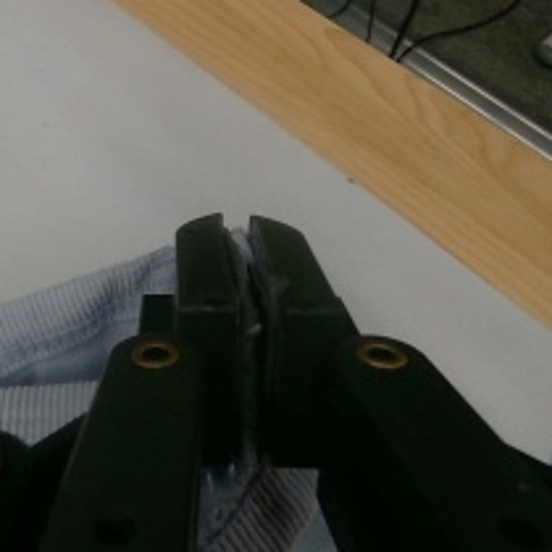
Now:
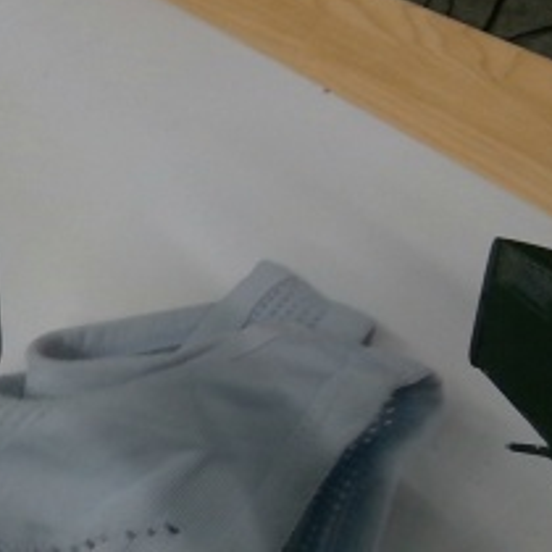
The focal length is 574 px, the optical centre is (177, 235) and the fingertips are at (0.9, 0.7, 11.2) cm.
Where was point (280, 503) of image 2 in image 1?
out of view
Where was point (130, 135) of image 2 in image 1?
[145, 211]
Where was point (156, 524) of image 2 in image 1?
out of view
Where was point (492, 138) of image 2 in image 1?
[491, 234]
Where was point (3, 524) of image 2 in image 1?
out of view
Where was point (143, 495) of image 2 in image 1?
out of view
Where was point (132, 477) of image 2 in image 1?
out of view
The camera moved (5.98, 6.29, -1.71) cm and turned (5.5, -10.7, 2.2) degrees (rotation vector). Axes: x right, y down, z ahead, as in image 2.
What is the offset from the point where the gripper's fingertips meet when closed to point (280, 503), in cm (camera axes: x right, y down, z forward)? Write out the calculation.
In image 1: out of view, so can't triangulate
Depth by eye ≈ 14.4 cm
Right of the camera = (x − centre x) × depth ÷ focal length = (280 − 177) × 14.4 ÷ 574 = 2.6 cm
Down from the camera = (y − centre y) × depth ÷ focal length = (503 − 235) × 14.4 ÷ 574 = 6.7 cm
Offset = (right, down, depth) − fingertips = (2.6, 6.7, 14.4) − (0.9, 0.7, 11.2) = (1.7, 6.0, 3.2) cm
Would closing now pinch that exact spot? no
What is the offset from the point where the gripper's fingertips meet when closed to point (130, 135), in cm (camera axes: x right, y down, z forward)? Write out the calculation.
In image 1: (145, 211)
Lens distortion: small
With the camera's turn undone = (145, 211) rotated by (-5.5, 10.7, -2.2) degrees = (253, 265)
Shift in y = 265 − 135 = 130 px
Pixels from centre = 265 − 235 = 30 px
Depth = (focal length × move down − pixels from centre × move ahead) ÷ shift = (574 × 6.29 − 30 × (-1.71)) ÷ 130 = (3610.46 − (-51.3)) ÷ 130 = 3661.76 ÷ 130 = 28.2 cm
Right of the camera = (x − centre x) × depth ÷ focal length = (130 − 177) × 28.2 ÷ 574 = -2.3 cm
Down from the camera = (y − centre y) × depth ÷ focal length = (135 − 235) × 28.2 ÷ 574 = -4.9 cm
Offset = (right, down, depth) − fingertips = (-2.3, -4.9, 28.2) − (0.9, 0.7, 11.2) = (-3.2, -5.6, 17.0) cm
Would closing now pinch that exact spot? no
